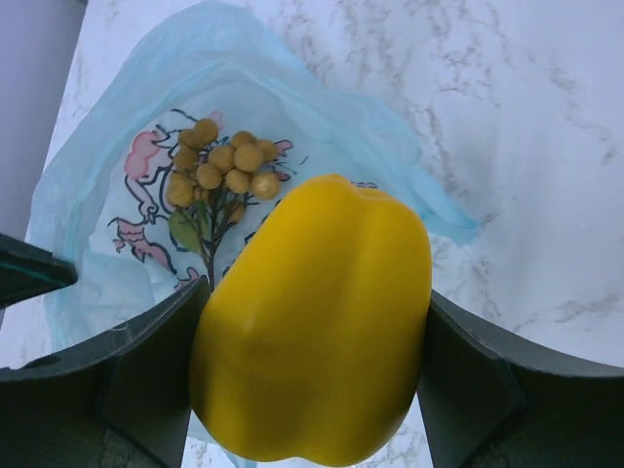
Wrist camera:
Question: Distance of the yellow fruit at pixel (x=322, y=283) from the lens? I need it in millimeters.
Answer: Somewhere near 104 mm.

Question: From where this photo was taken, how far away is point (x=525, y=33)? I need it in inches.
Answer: I'd say 12.0 in.

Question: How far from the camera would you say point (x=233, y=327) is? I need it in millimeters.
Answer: Depth: 100 mm.

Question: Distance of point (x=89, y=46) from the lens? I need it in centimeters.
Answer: 65.9 cm from the camera.

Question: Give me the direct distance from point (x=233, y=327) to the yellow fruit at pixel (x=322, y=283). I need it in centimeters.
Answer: Best guess: 2.6 cm.

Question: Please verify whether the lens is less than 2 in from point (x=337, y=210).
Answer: nope

